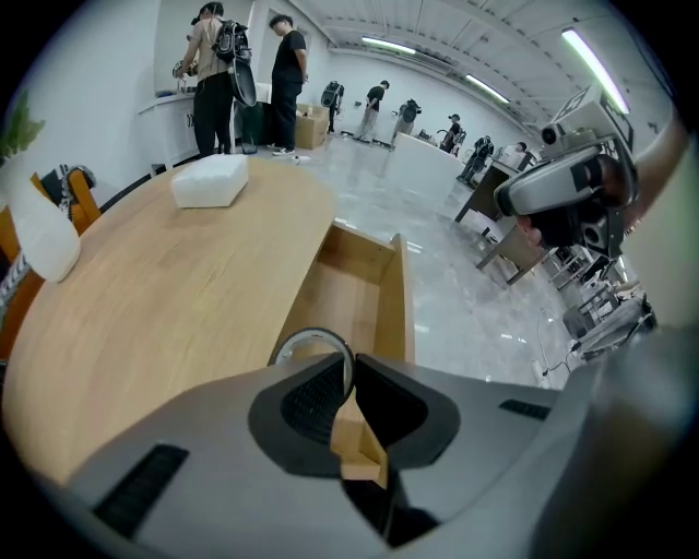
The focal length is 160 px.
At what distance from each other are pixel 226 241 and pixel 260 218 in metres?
0.06

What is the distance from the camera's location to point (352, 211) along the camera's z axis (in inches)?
45.30

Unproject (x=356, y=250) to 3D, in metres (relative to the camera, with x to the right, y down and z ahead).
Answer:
(0.015, -0.050, 0.334)

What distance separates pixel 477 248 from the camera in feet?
4.42

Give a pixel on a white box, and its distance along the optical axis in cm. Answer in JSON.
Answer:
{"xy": [211, 180], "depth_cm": 16.4}

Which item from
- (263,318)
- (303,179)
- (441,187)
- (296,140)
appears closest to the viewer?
(263,318)

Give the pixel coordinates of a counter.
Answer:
[170,126]

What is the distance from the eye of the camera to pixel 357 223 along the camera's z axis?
1.06 metres

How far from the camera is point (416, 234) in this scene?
46.09 inches

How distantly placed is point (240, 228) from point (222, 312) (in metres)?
0.11

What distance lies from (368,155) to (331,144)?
74.9 cm

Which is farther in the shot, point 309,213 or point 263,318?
point 309,213

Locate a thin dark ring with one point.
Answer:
[310, 332]

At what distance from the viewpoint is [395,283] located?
265 mm

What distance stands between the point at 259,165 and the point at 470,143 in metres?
6.05

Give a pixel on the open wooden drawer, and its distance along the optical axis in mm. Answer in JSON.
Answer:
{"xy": [351, 294], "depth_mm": 299}

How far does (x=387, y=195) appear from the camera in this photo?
1496 mm

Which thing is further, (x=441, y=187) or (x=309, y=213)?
(x=441, y=187)

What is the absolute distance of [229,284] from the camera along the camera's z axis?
0.14 metres

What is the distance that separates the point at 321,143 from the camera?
2.46 meters

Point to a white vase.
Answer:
(43, 240)

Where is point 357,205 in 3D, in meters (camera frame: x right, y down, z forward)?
(0.067, -0.537, 1.224)
